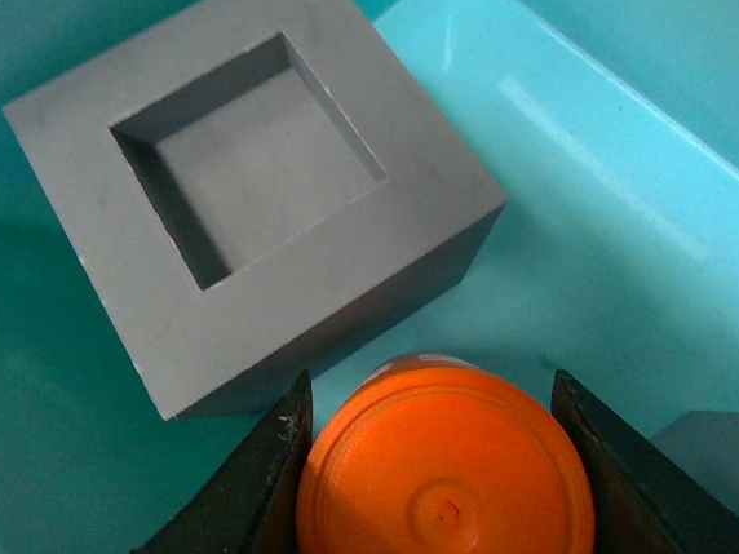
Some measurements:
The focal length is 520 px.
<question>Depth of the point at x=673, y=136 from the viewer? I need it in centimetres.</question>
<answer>I'd estimate 20 centimetres.</answer>
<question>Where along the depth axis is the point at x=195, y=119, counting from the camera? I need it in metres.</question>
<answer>0.14 metres or so.</answer>
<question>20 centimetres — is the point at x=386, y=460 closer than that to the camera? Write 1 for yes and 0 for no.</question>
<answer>1</answer>
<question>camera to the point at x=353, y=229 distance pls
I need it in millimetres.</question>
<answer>115 millimetres, roughly.</answer>
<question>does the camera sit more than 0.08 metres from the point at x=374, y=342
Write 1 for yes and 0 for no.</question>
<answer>1</answer>
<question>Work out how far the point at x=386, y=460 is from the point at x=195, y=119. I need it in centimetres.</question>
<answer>Just about 10 centimetres.</answer>
